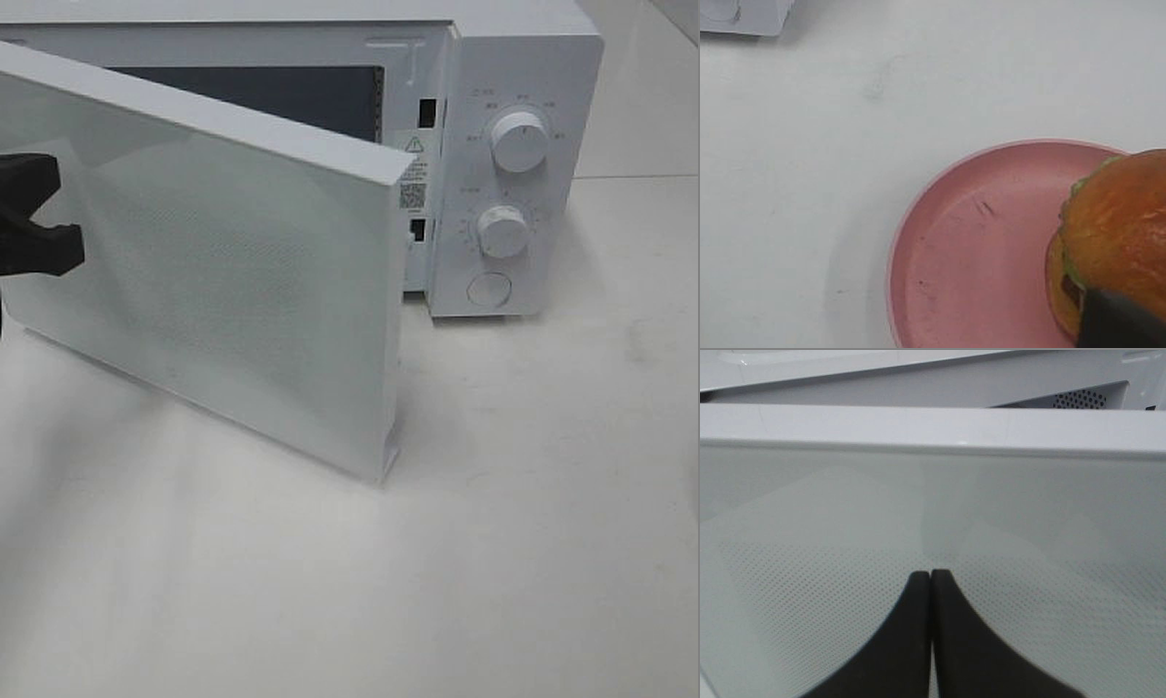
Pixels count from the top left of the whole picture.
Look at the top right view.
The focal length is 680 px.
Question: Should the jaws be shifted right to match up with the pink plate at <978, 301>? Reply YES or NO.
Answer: YES

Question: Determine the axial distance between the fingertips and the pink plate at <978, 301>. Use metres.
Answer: Roughly 0.235 metres.

